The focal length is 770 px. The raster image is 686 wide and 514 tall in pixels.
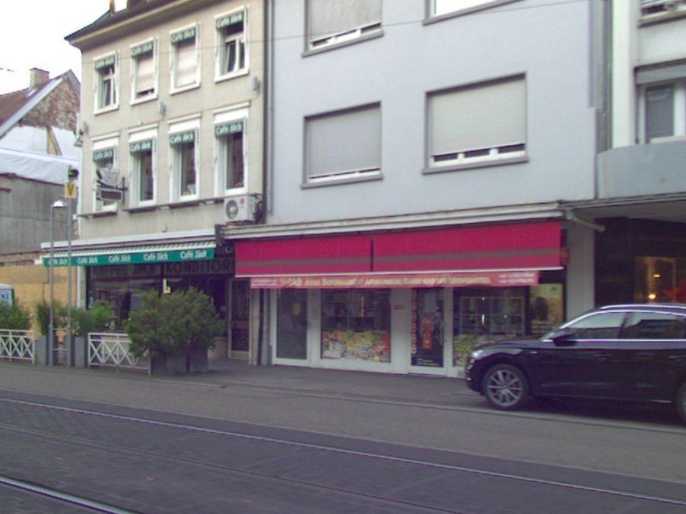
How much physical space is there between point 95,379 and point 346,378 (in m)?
5.83

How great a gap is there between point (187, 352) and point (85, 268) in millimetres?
9186

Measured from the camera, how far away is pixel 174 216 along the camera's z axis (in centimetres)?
2307

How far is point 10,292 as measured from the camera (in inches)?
944

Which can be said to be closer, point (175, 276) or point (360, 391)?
point (360, 391)

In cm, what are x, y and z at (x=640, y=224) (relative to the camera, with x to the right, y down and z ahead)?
(569, -58, 1565)

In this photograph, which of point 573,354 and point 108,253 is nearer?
point 573,354

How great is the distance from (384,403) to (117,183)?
14.5m

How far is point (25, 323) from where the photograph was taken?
23.0 meters

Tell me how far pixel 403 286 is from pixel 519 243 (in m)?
2.65

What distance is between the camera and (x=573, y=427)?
11.2 meters

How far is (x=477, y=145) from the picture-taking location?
17.6 m

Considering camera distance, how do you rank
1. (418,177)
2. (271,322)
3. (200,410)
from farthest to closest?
1. (271,322)
2. (418,177)
3. (200,410)

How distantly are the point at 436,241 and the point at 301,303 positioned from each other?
503cm

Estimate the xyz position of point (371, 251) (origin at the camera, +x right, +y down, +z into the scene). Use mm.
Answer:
(597, -105, 17020)

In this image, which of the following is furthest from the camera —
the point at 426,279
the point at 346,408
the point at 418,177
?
the point at 418,177

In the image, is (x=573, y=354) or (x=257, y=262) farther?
(x=257, y=262)

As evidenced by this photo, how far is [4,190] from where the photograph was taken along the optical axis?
32.0 meters

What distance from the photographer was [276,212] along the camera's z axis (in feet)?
67.8

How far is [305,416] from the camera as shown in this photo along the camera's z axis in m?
11.4

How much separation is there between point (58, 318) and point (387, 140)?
9.83 m

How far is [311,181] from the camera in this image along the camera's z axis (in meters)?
20.3

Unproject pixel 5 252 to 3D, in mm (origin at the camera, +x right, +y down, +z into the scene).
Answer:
(-14551, -208, 32002)
